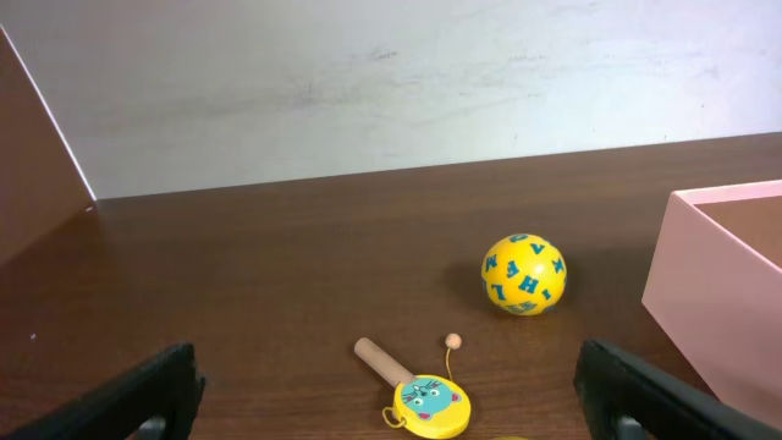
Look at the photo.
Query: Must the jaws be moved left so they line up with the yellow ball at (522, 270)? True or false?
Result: false
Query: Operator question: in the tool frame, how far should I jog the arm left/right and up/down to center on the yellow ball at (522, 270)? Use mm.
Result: 102 millimetres right and 101 millimetres down
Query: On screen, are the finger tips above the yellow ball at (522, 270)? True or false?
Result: false
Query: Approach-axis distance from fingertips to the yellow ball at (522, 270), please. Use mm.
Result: around 194 millimetres
